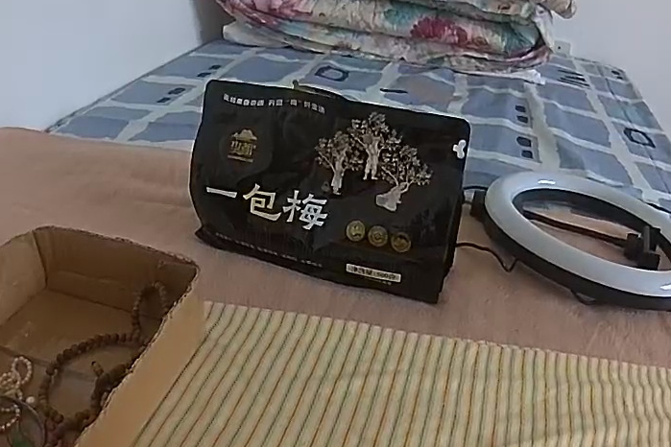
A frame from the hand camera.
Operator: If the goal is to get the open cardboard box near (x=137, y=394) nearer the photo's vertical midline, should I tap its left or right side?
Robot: Left
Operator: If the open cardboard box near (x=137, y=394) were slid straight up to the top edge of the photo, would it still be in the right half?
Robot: No
